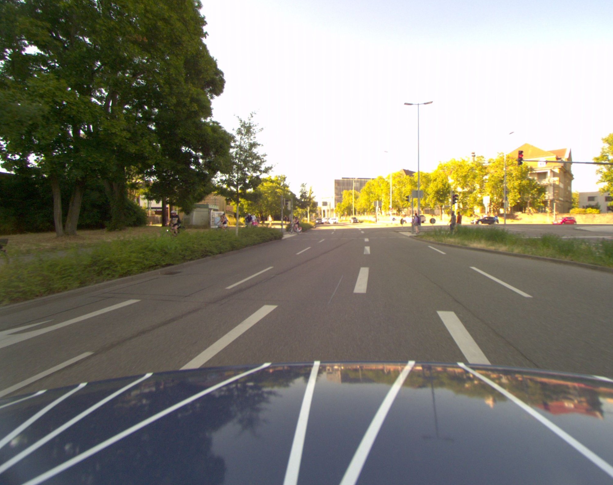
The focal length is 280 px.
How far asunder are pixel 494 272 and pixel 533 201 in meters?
79.9

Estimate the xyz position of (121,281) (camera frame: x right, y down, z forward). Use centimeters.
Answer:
(-493, 103, 777)

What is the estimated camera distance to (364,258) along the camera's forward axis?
11515 mm

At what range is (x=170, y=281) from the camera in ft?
26.8

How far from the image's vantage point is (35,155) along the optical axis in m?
13.1

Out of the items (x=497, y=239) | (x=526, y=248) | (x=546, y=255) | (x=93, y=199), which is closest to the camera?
(x=546, y=255)

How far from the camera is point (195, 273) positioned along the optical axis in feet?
30.4

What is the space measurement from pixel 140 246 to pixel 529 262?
12.7 meters

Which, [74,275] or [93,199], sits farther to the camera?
[93,199]

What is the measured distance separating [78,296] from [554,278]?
448 inches

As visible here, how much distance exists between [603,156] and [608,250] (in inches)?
3485

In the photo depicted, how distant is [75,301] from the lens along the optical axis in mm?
6343

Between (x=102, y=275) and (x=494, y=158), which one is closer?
(x=102, y=275)

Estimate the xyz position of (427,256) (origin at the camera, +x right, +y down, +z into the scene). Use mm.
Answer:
(4983, 565, 11355)

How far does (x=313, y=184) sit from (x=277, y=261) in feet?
116

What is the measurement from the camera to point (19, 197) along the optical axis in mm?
21544

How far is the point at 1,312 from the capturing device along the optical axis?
539 cm

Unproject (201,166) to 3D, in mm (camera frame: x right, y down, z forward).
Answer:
(-8168, -5939, 21781)

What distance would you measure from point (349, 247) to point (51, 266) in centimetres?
1208

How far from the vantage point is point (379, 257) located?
11.6 meters

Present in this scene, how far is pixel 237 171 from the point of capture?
1435cm

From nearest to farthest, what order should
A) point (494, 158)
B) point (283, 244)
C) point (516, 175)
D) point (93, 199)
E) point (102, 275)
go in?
point (102, 275) → point (283, 244) → point (93, 199) → point (516, 175) → point (494, 158)
